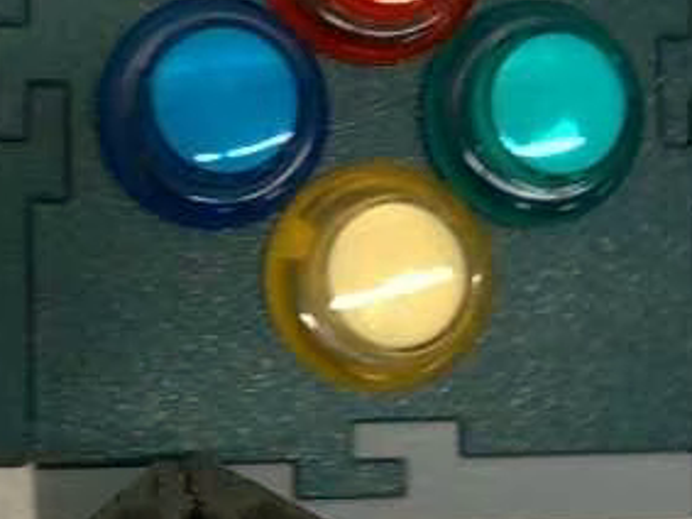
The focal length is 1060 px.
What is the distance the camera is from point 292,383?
0.15 meters

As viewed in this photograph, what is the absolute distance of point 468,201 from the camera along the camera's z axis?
0.516 ft

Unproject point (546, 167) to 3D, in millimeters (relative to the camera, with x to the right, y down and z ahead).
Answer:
(26, -12, 154)

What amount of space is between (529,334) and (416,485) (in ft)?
0.09

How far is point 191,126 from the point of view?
0.457 feet

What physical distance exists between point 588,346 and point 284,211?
0.162 ft

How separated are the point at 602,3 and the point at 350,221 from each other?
0.176 feet

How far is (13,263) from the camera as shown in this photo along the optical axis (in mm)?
139

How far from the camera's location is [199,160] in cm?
13.9

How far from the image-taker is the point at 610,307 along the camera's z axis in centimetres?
16.6

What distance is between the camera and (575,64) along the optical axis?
0.512 ft

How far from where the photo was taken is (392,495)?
0.15 meters

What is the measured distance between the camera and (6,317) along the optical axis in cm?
13.8

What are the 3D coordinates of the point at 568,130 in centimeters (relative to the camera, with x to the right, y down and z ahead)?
(2.9, -1.7, 15.5)

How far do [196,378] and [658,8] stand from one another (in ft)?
0.29

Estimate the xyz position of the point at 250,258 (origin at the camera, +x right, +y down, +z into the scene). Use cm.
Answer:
(-1.4, 0.0, 14.9)
